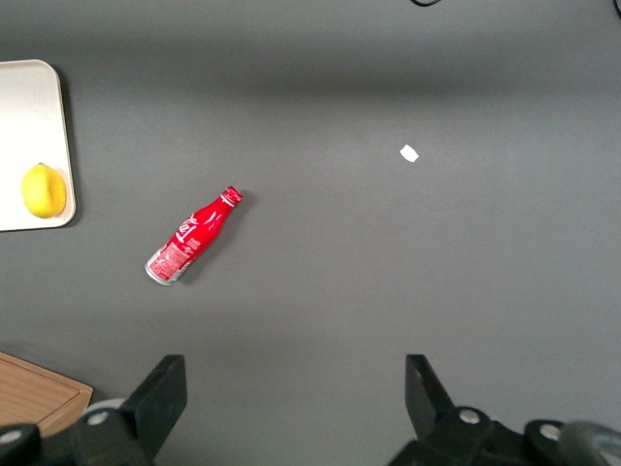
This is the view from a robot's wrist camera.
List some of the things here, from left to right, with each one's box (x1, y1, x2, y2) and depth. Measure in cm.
1. red soda bottle: [145, 186, 243, 285]; 54.5 cm
2. small white paper piece: [400, 145, 419, 162]; 57.8 cm

